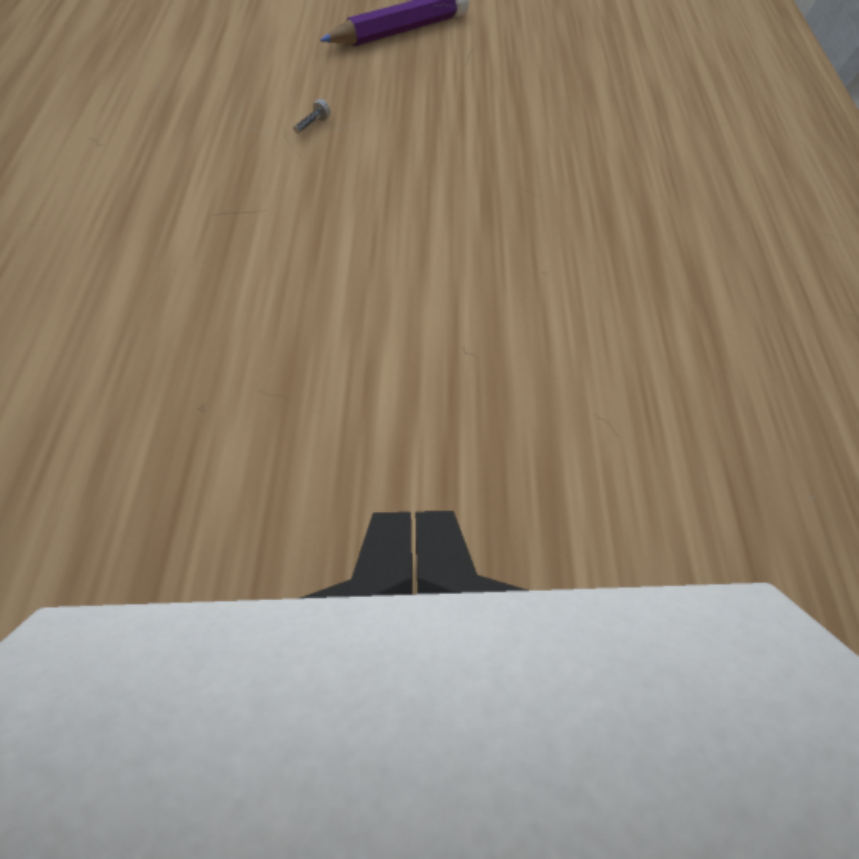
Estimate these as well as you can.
Q1. After going 300 mm forward, am I still short of the pencil? Format: JSON
A1. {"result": false}

Q2. What lateral offset separates the bolt from the gripper's fingertips, in millimetres? Format: JSON Use signs: + is left.
A2. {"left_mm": 38}

Q3. how far ahead of the gripper tips is the bolt along its axis
Use millimetres. Format: JSON
A3. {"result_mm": 130}

